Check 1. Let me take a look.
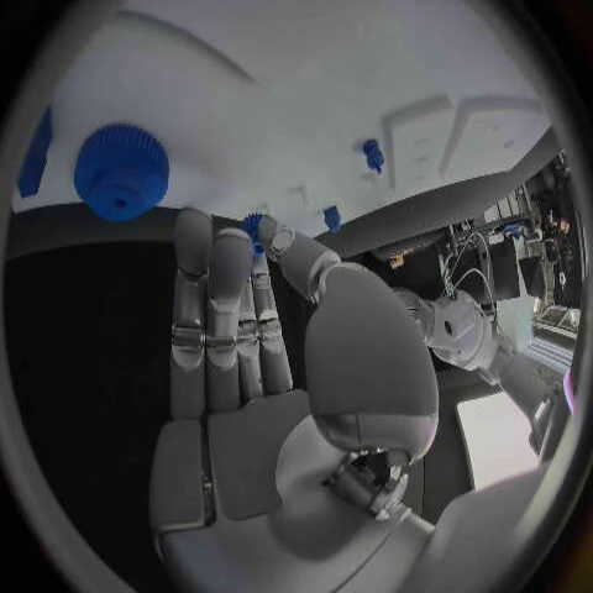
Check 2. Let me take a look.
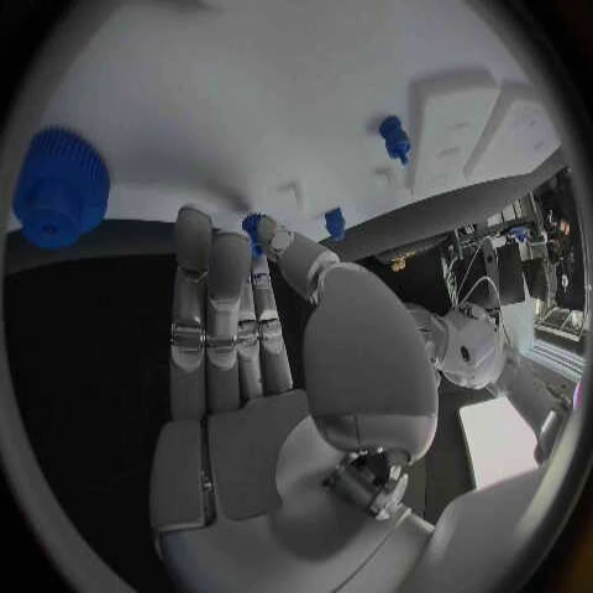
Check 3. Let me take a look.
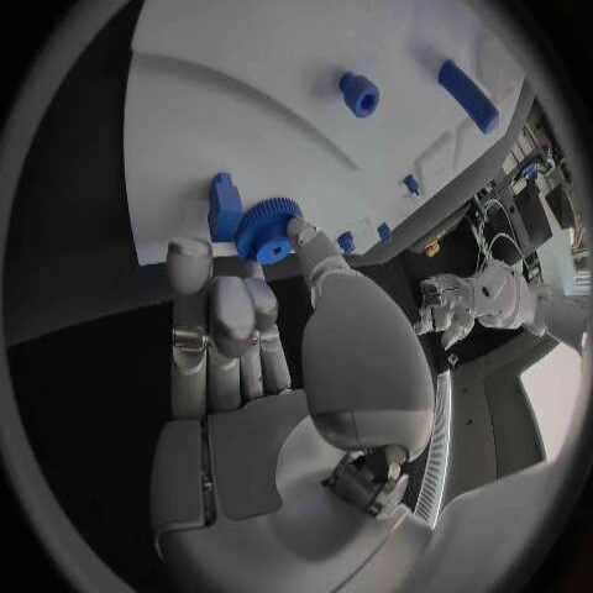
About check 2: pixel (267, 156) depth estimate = 8.0 cm
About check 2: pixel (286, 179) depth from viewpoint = 10.4 cm
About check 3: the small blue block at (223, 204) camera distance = 7.0 cm
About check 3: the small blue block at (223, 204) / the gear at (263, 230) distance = 5.3 cm
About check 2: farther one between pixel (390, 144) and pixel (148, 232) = Pixel (148, 232)
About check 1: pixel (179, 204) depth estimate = 11.5 cm
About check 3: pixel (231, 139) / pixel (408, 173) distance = 18.9 cm
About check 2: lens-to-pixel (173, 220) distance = 10.3 cm
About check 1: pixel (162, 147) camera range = 6.3 cm
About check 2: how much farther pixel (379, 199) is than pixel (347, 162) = 6.0 cm
